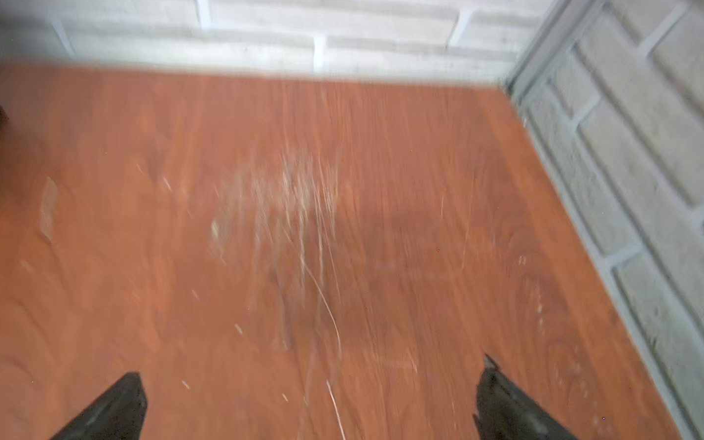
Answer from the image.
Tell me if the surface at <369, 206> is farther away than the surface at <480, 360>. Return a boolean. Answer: True
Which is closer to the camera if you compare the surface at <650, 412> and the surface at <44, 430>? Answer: surface at <44, 430>
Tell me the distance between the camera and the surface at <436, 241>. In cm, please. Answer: 30.3
